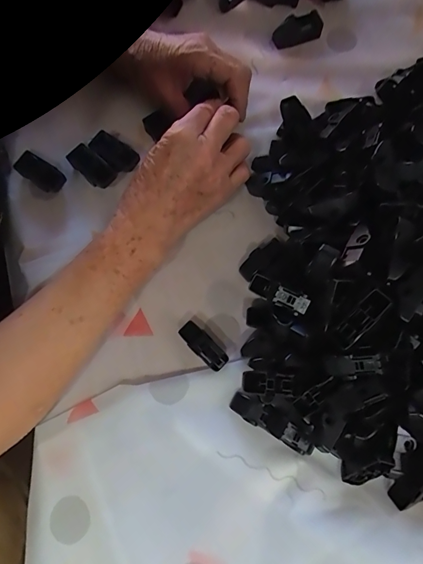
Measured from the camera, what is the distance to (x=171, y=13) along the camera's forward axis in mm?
421

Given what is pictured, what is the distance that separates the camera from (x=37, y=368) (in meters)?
0.287

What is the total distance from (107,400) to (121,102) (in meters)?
0.280

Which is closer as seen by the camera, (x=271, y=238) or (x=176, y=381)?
(x=176, y=381)

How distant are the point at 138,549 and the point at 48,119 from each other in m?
0.388

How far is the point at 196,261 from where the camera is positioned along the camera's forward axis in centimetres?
36.3

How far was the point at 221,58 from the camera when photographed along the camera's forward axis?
34.8cm

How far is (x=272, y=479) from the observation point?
0.303m

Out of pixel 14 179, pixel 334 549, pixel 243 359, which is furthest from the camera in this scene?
pixel 14 179

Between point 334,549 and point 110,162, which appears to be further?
point 110,162

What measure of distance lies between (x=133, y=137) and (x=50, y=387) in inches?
9.82

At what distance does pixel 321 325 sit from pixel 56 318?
0.661 feet

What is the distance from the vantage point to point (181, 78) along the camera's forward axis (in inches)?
13.90

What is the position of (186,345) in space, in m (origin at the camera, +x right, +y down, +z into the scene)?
(-0.022, 0.056, 0.341)

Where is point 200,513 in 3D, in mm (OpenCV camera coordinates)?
(-8, 171, 287)

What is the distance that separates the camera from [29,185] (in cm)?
37.8

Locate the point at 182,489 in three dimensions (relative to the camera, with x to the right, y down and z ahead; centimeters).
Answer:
(-2.2, 15.7, 29.5)

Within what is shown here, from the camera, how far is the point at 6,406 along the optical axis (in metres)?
0.276

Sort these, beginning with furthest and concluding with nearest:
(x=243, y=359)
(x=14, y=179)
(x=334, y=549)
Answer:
(x=14, y=179) > (x=243, y=359) > (x=334, y=549)

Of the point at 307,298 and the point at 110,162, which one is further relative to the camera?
the point at 110,162

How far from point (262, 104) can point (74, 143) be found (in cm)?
19.5

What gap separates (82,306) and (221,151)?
0.572 feet

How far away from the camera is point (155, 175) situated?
0.316 meters
